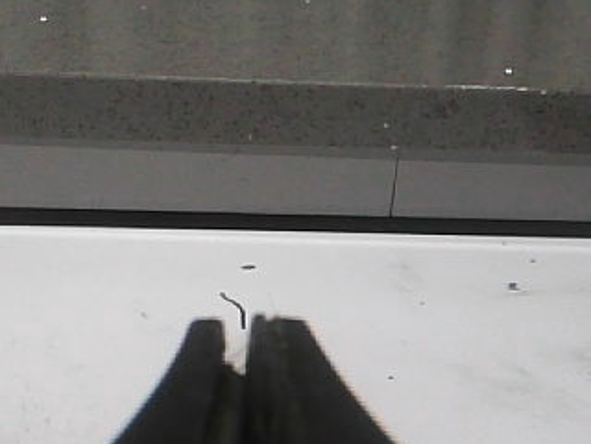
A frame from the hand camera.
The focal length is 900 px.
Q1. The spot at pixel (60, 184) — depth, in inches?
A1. 21.0 inches or so.

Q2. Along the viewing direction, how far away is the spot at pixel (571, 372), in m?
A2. Looks like 0.443 metres.

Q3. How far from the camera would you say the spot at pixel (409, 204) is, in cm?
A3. Estimated at 55.7 centimetres.

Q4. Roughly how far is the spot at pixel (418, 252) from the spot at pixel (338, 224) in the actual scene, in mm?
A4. Just about 53 millimetres.

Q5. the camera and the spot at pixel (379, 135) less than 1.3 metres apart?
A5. yes

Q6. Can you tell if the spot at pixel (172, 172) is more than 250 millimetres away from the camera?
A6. yes

